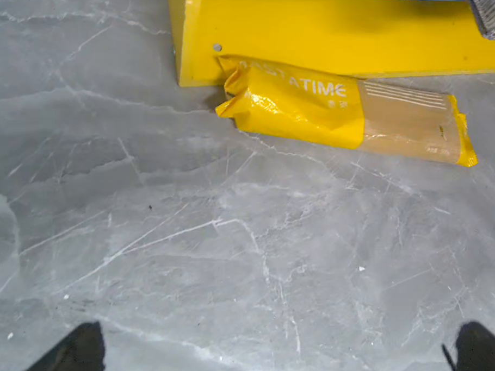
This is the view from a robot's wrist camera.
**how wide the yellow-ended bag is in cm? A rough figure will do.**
8

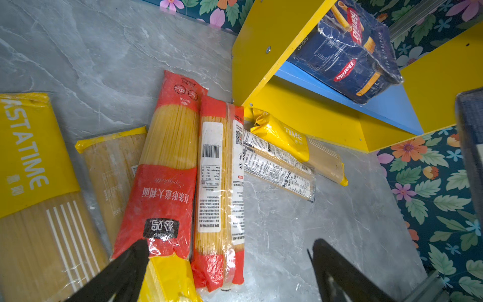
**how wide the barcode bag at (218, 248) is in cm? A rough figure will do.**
7

